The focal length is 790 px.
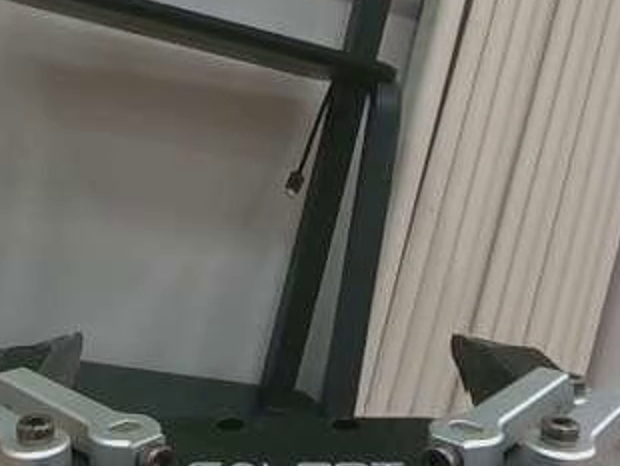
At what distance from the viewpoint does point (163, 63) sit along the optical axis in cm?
110.7

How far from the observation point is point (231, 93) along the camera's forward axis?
1.15m

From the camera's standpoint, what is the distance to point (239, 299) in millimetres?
1224

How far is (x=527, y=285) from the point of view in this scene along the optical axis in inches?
46.87

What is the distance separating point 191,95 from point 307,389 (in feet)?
1.55

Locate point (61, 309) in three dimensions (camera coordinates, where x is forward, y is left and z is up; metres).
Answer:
(1.143, 0.370, -0.113)

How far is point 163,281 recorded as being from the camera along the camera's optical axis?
118.1 cm

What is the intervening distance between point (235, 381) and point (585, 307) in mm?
543

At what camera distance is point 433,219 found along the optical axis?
1.12 metres

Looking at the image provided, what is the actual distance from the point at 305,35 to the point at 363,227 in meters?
0.35

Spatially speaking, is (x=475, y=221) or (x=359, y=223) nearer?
(x=359, y=223)

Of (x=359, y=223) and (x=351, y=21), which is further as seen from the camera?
(x=351, y=21)

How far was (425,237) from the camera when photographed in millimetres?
1126

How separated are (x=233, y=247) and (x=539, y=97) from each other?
497 millimetres

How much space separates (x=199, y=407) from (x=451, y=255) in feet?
1.36

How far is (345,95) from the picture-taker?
1088mm

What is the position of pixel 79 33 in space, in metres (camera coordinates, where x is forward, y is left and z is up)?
(1.062, 0.326, 0.283)

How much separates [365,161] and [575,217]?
0.39 metres

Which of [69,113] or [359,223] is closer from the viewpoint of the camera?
[359,223]

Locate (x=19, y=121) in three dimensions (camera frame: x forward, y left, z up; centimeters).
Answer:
(106.6, 41.2, 15.9)

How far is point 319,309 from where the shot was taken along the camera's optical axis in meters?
1.16
